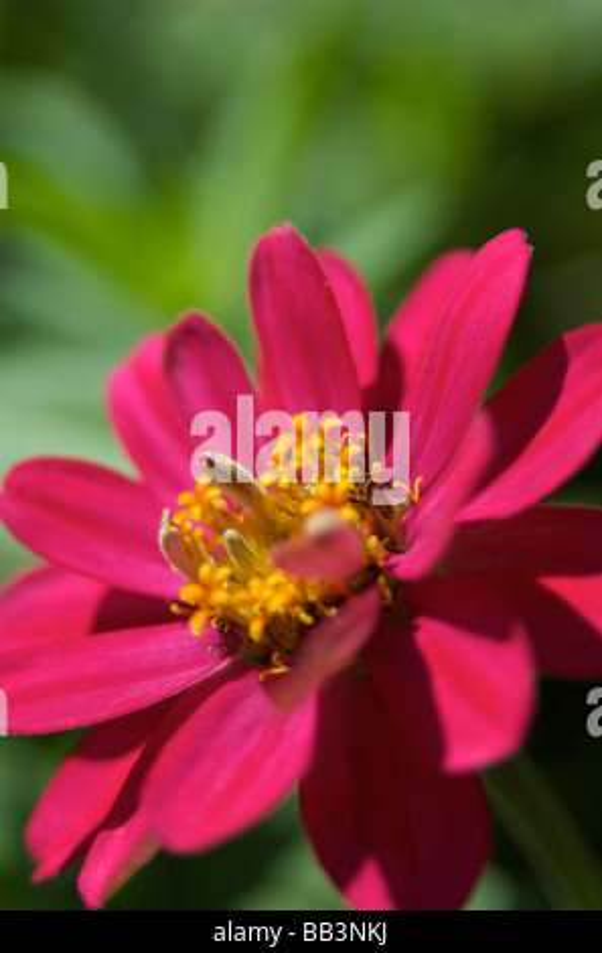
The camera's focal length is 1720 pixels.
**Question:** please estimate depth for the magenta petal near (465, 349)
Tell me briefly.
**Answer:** The distance from the camera to the magenta petal near (465, 349) is 123 mm.

